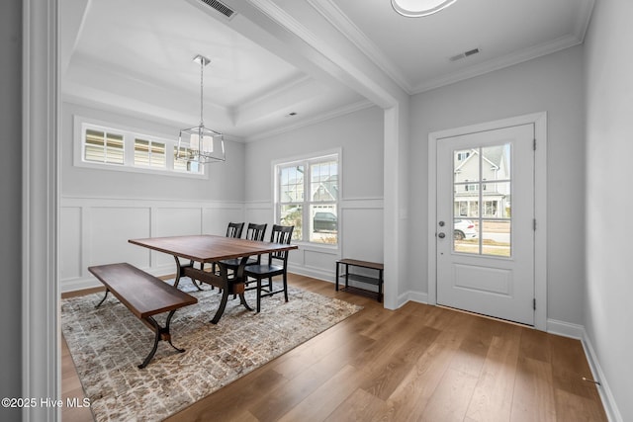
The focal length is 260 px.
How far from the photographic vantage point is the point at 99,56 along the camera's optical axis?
3.19m

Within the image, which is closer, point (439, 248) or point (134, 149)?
point (439, 248)

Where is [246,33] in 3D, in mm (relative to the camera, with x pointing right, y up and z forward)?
(-532, 1357, 2018)

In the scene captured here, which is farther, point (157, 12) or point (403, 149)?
point (403, 149)

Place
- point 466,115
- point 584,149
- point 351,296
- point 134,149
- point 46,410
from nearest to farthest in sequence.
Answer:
1. point 46,410
2. point 584,149
3. point 466,115
4. point 351,296
5. point 134,149

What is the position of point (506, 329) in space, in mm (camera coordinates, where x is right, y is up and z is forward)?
(1845, -1150, 2564)

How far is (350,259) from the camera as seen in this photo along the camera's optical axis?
397cm

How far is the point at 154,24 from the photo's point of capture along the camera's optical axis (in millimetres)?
2545

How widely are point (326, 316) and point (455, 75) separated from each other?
305cm

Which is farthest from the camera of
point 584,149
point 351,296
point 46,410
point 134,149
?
point 134,149

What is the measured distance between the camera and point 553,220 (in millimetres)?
2498

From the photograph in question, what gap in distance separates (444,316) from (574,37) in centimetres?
289

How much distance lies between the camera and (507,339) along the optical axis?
2.38m

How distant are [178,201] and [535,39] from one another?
17.4ft

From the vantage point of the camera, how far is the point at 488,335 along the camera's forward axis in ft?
8.04

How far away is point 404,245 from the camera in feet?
10.9

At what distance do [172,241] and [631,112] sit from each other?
13.5ft

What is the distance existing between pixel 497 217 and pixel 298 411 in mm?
2611

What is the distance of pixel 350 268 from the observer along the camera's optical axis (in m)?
3.98

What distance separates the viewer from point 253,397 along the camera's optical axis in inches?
64.9

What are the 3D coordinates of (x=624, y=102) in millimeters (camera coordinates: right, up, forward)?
(1564, 552, 1344)

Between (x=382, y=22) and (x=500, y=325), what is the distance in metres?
3.07

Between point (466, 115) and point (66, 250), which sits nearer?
point (466, 115)
